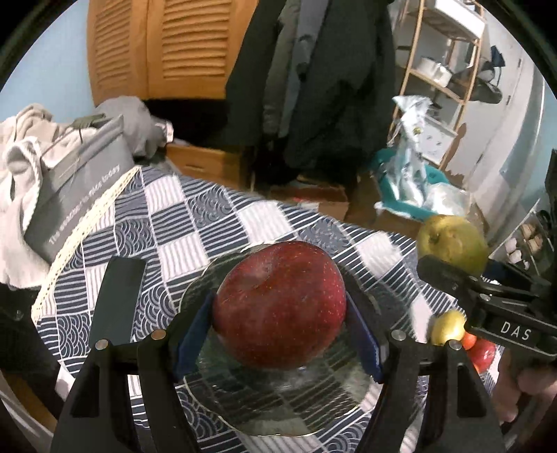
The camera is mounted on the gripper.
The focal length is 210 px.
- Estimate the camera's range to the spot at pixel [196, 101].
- 661 mm
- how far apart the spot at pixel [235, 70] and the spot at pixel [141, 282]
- 540 mm
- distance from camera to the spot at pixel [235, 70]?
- 434 mm
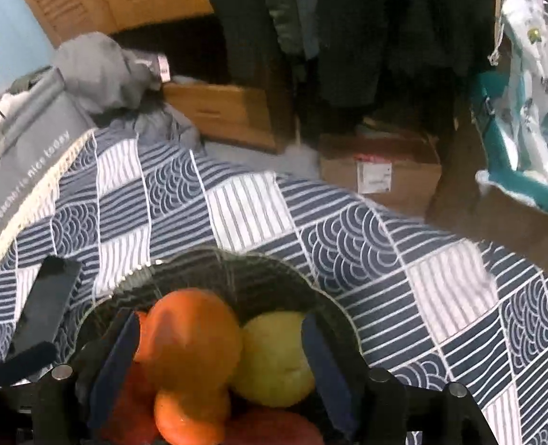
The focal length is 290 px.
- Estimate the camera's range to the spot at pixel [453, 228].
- 498 mm
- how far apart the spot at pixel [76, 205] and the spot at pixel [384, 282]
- 373 mm
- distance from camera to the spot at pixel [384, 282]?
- 227 mm
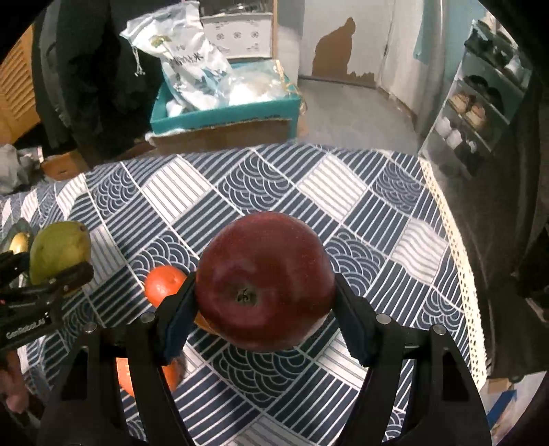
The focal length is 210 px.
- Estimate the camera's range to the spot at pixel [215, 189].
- 261 mm
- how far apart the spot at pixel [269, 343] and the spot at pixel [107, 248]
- 245 mm
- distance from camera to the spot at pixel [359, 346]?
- 64 mm
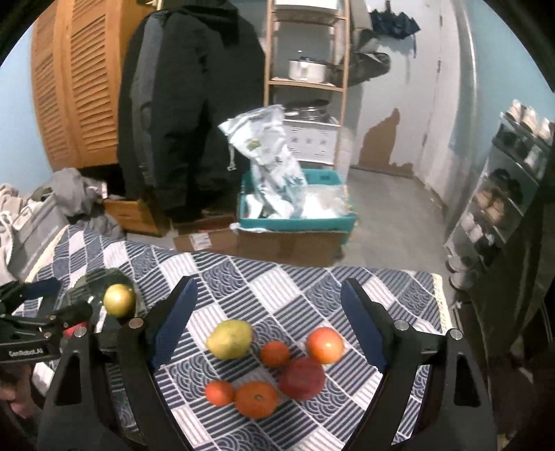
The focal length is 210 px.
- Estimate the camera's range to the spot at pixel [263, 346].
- 304 mm
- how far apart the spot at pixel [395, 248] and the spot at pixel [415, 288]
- 697 mm
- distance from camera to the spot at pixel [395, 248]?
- 990 mm
